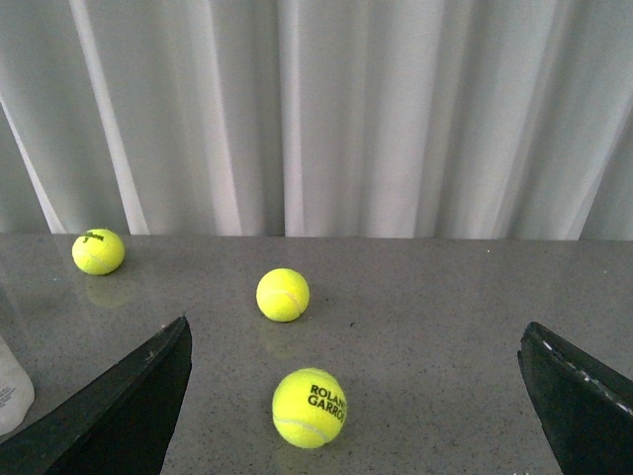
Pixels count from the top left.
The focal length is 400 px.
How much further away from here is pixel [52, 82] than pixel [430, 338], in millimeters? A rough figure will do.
108 mm

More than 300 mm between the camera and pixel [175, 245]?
yes

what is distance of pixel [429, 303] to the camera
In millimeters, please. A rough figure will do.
549 mm

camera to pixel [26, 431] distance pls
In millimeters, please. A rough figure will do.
63 mm

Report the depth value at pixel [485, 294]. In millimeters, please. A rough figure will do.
570 mm

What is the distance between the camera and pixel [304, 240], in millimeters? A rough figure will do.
707 mm

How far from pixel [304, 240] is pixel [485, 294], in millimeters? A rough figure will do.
310 mm

